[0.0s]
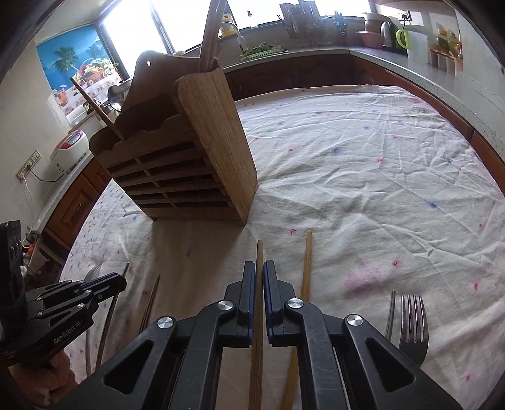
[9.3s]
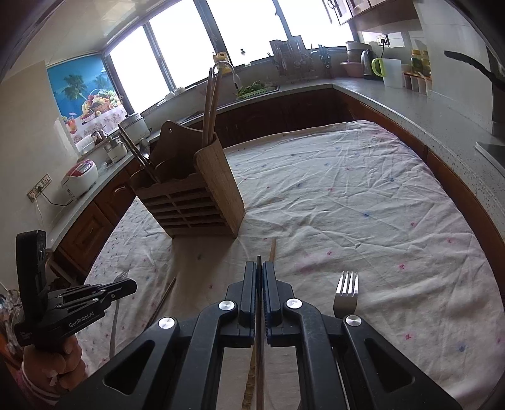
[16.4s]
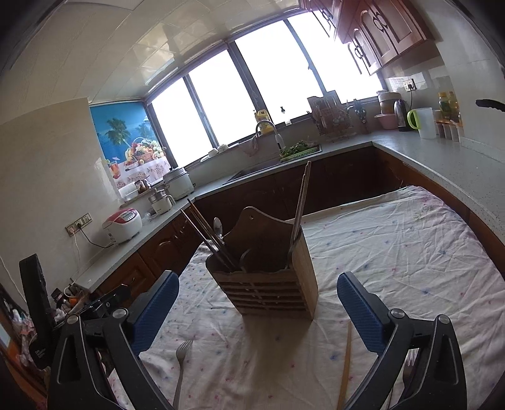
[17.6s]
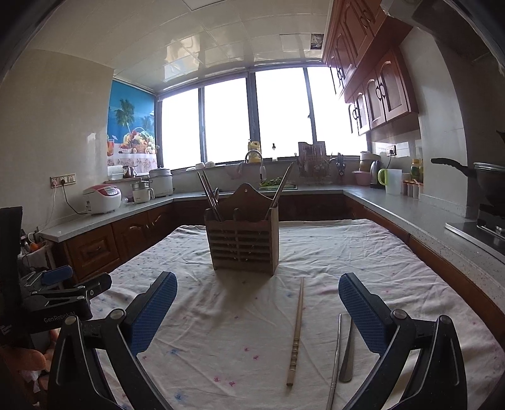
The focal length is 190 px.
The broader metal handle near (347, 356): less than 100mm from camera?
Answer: Nope
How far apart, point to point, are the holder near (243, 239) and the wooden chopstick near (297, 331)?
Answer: 213mm
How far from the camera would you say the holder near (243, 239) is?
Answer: 391mm
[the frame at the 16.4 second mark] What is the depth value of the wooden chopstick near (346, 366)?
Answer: 175mm
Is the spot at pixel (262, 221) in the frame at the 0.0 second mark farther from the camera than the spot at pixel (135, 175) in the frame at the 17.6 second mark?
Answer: Nope
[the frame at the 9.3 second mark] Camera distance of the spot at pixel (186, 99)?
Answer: 1574mm
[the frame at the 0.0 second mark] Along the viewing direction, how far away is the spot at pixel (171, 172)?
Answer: 148mm
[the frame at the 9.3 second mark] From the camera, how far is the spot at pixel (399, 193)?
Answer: 244mm
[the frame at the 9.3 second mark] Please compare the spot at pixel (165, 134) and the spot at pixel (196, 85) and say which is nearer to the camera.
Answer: The spot at pixel (165, 134)
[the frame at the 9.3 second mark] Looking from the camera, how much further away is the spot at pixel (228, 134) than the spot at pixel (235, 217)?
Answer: 972mm
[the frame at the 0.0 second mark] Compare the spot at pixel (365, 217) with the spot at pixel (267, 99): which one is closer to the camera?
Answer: The spot at pixel (365, 217)
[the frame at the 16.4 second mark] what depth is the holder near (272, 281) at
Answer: 254mm
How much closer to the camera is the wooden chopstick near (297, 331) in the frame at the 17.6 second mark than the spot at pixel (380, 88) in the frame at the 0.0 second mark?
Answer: 78mm
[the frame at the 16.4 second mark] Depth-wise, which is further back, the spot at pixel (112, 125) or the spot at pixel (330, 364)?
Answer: The spot at pixel (112, 125)
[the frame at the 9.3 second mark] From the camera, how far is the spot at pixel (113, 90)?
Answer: 1466mm
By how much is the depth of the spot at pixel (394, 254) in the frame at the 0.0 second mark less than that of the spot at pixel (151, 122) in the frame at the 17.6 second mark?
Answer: 1986mm
